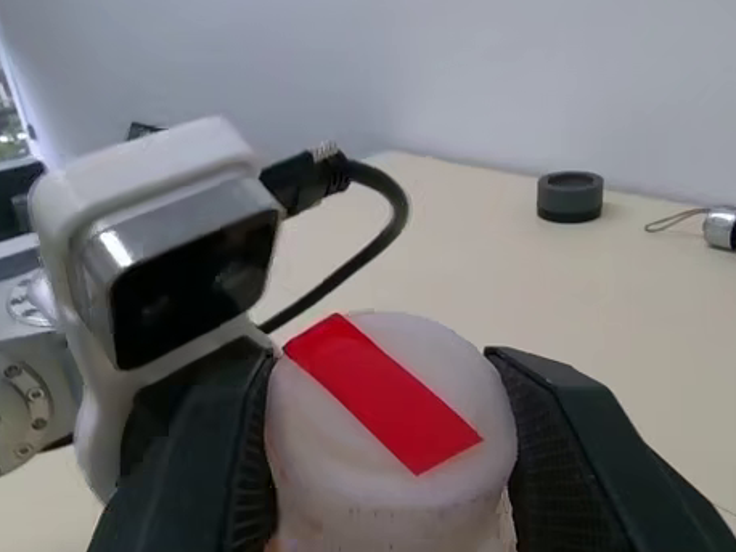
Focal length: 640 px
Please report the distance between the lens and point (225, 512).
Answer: About 6.0 cm.
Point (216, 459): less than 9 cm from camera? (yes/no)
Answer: Yes.
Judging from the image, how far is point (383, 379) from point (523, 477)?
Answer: About 2.2 cm.
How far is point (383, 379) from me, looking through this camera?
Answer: About 8.6 cm.
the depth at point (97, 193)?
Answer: About 11.8 cm.
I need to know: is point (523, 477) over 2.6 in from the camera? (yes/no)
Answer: Yes.
